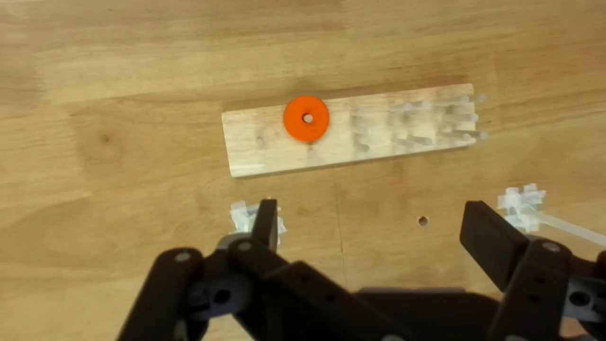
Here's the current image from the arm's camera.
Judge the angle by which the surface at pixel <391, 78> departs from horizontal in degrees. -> 0
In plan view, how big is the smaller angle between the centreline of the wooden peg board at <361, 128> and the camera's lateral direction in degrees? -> 7
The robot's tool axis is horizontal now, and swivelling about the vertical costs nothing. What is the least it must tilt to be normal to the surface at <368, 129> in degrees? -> 89
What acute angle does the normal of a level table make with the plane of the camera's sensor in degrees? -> 80
